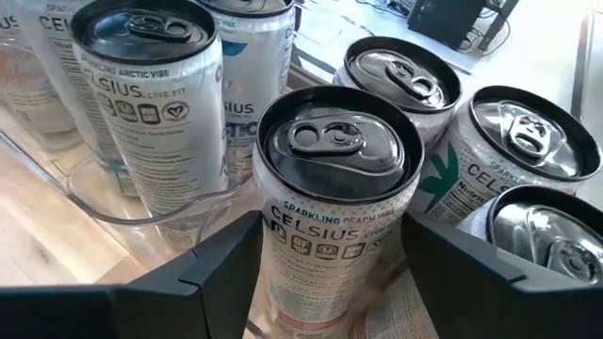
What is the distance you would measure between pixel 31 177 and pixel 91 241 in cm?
8.3

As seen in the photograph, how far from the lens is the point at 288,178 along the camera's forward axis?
3.67 inches

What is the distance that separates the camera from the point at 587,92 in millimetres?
2422

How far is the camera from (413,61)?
0.486 ft

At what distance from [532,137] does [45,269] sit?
298 mm

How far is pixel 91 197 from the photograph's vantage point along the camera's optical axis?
242 mm

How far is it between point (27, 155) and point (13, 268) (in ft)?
0.335

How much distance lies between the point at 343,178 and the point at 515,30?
372.0 centimetres

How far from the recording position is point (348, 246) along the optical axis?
0.327 feet

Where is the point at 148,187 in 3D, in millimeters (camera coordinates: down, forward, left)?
(10, 168, 89)

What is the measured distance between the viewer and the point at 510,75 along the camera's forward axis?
2.378 metres

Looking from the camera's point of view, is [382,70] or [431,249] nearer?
[431,249]

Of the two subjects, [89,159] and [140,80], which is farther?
[89,159]

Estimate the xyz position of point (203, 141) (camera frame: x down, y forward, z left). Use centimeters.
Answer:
(-1.4, 15.4, 5.3)

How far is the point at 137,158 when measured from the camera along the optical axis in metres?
0.148

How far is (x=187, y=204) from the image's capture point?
0.182 m

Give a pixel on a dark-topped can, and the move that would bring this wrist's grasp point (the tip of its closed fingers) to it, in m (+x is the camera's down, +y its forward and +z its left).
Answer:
(338, 192), offset (-0.012, -0.018, 0.002)

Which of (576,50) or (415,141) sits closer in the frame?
(415,141)
